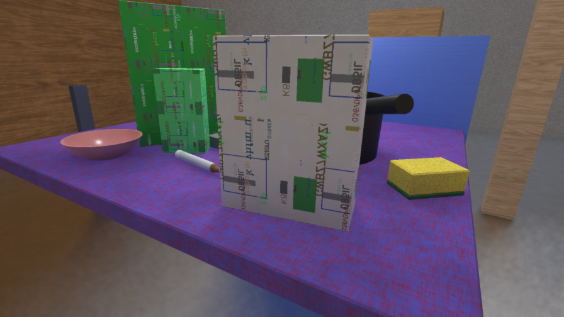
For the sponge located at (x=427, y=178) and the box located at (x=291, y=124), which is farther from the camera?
The sponge
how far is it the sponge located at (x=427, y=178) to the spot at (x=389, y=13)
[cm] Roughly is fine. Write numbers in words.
One hundred forty-seven centimetres
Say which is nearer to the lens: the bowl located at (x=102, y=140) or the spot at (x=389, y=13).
The bowl located at (x=102, y=140)
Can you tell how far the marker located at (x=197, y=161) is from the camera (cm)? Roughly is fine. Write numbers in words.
Forty-nine centimetres
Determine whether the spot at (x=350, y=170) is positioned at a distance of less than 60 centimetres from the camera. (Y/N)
Y
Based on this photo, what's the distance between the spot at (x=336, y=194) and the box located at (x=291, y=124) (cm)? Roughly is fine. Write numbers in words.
Nine centimetres
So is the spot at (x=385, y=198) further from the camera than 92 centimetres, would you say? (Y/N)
N
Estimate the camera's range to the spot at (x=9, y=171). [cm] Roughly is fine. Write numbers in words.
Fifty-three centimetres
